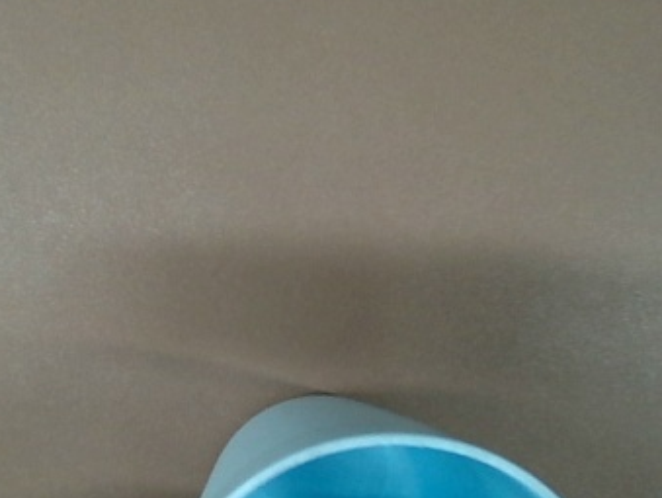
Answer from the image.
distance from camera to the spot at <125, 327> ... 19.7 centimetres
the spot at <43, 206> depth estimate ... 19.5 centimetres
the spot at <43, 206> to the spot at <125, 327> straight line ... 3.9 centimetres
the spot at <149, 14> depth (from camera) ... 20.0 centimetres
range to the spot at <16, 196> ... 19.4 centimetres
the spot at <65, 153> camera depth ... 19.6 centimetres
